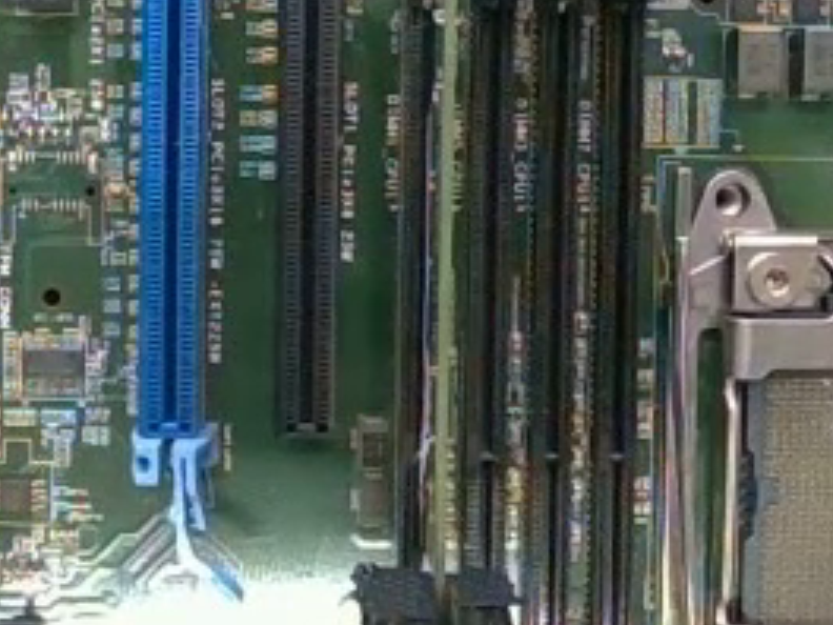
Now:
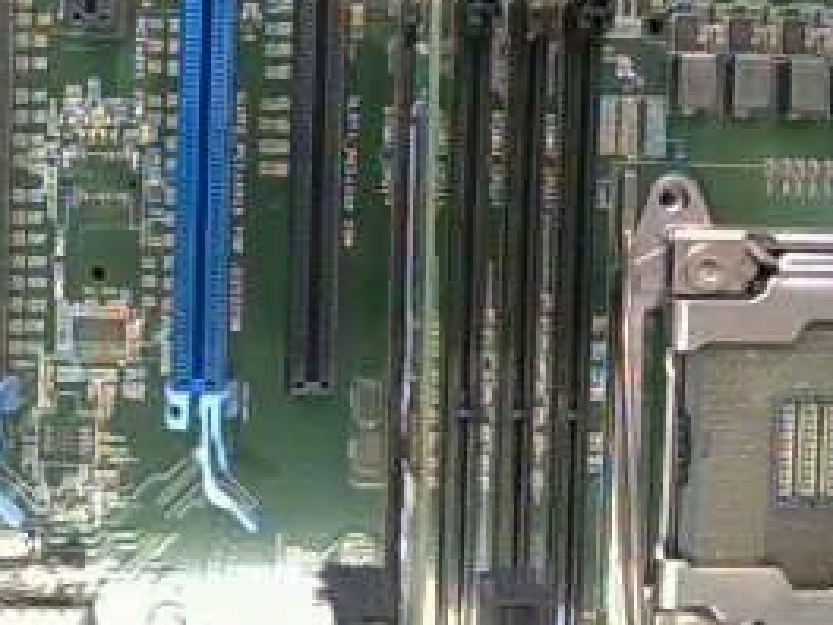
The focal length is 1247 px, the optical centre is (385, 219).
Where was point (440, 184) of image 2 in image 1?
[455, 185]
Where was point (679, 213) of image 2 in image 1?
[739, 215]
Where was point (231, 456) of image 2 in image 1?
[212, 511]
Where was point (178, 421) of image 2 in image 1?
[147, 473]
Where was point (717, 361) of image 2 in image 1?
[786, 390]
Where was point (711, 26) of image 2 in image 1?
out of view
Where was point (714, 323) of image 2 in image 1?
[782, 345]
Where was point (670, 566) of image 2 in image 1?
out of view
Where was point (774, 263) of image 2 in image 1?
out of view
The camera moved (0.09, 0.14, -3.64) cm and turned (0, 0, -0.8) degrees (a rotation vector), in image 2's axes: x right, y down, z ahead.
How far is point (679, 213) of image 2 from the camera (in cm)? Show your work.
Same point in image 1: (739, 215)
Lens distortion: small
Without the rotation = (739, 215) rotated by (0, 0, 0.8) degrees = (739, 220)
Shift in x = 739 − 679 = 60 px
Pixels from centre = 739 − 385 = 354 px
Depth = (focal length × move right − pixels from centre × move ahead) ÷ shift = (1247 × 0.09 − 354 × (-3.64)) ÷ 60 = (112.23 − (-1288.56)) ÷ 60 = 1400.79 ÷ 60 = 23.3 cm
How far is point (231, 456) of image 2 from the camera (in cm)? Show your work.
Same point in image 1: (212, 511)
Lens distortion: small
Without the rotation = (212, 511) rotated by (0, 0, 0.8) degrees = (208, 509)
Shift in y = 509 − 456 = 53 px
Pixels from centre = 509 − 219 = 290 px
Depth = (focal length × move down − pixels from centre × move ahead) ÷ shift = (1247 × 0.14 − 290 × (-3.64)) ÷ 53 = (174.58 − (-1055.6)) ÷ 53 = 1230.18 ÷ 53 = 23.2 cm
